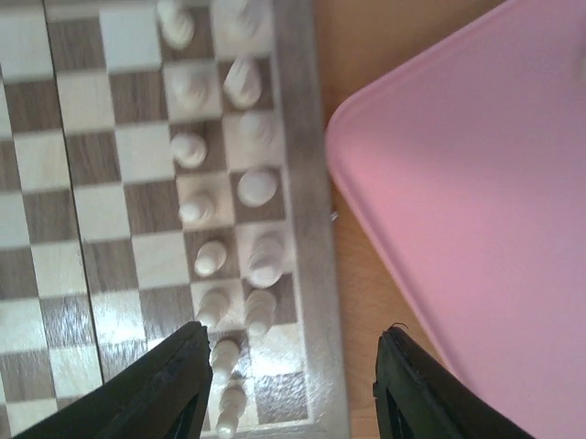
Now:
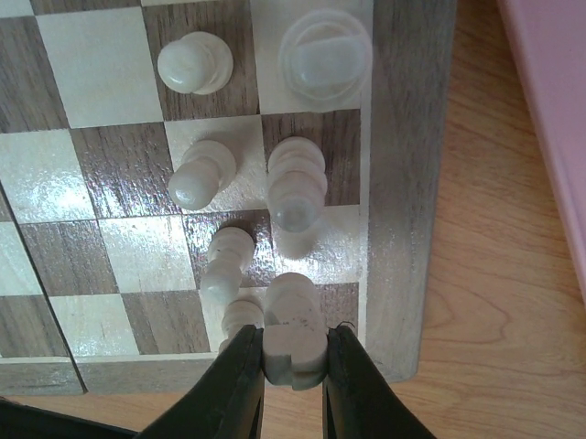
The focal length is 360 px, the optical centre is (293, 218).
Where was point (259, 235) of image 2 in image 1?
[242, 345]
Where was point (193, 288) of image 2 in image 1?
hidden
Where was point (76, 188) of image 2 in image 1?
[137, 323]
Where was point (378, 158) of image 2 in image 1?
[304, 297]
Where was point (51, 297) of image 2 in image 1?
hidden
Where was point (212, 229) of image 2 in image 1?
[215, 341]
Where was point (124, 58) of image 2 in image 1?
[172, 254]
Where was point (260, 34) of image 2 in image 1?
[240, 241]
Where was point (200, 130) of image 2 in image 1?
[208, 287]
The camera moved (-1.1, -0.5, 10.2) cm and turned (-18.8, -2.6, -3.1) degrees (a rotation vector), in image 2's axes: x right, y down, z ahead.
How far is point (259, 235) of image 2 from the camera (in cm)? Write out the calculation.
In image 1: (242, 345)
Lens distortion: small
With the camera's turn undone = (242, 345) rotated by (18.8, 2.6, 3.1) degrees = (258, 219)
Shift in y = 219 − 235 = -16 px
Pixels from centre = 219 − 218 = 1 px
Depth = (focal length × move down − pixels from centre × move ahead) / shift = (360 × (-0.5) − 1 × 10.2) / (-16) = (-180 − 10.2) / (-16) = -190.2 / (-16) = 11.9 cm
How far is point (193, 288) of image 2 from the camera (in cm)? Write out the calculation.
In image 1: hidden, so can't triangulate
Depth by eye ≈ 13.2 cm
